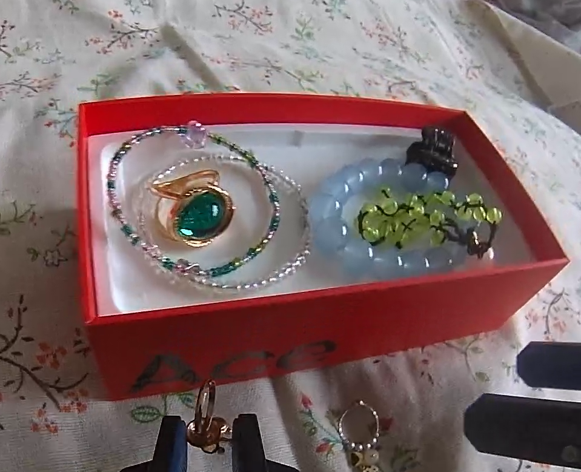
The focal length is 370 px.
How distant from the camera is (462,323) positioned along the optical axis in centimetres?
17.4

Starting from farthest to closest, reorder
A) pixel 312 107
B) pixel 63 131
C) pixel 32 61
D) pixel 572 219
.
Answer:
pixel 572 219 > pixel 32 61 > pixel 63 131 > pixel 312 107

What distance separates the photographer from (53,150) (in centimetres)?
19.4

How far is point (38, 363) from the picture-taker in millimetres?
132

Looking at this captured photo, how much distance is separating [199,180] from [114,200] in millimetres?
32

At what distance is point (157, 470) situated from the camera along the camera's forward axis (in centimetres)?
8.4

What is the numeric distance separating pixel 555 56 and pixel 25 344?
2.034 ft

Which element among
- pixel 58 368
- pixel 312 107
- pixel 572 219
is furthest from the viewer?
pixel 572 219

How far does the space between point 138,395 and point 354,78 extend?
27.2 cm

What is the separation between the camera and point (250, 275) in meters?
0.142

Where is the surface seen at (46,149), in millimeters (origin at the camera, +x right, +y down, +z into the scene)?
(-117, -46, 193)

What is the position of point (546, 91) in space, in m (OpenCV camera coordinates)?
(0.329, -0.194, 0.481)

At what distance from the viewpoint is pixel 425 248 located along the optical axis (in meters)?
0.159

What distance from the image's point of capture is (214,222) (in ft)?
0.464

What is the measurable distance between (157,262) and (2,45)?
28.6cm

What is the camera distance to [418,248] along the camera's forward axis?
0.159 meters

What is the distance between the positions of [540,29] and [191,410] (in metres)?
0.748

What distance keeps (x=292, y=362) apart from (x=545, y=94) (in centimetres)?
51.8

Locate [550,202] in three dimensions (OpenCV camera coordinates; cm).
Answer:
(20.4, -3.4, 30.6)

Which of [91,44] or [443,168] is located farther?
[91,44]

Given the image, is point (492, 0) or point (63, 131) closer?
point (63, 131)

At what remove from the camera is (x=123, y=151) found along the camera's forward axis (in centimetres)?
14.2

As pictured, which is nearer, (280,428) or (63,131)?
(280,428)
